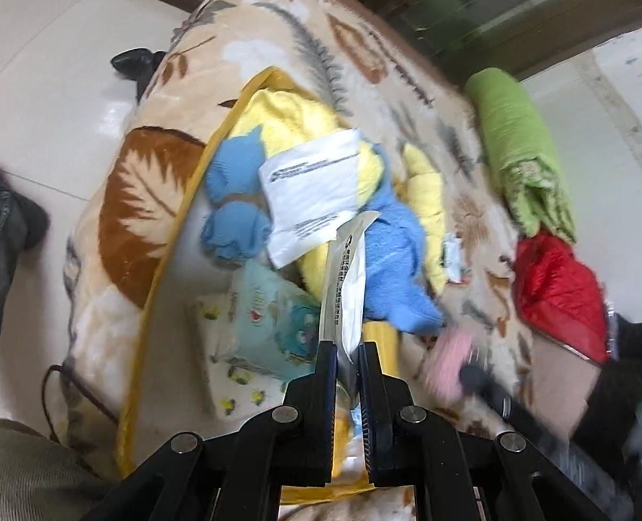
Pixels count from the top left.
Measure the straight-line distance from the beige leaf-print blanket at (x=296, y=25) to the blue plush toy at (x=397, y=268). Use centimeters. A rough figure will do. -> 37 centimetres
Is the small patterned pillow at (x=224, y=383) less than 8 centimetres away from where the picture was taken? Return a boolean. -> false
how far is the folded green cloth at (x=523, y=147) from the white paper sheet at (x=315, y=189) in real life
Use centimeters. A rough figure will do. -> 58 centimetres
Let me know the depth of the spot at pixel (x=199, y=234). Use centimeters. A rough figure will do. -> 19 centimetres
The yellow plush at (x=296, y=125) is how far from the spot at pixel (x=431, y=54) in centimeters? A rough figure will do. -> 110 centimetres
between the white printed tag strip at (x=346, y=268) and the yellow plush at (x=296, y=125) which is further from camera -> the yellow plush
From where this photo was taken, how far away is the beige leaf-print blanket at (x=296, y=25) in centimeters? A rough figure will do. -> 36 centimetres
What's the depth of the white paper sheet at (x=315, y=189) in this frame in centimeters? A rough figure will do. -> 19 centimetres
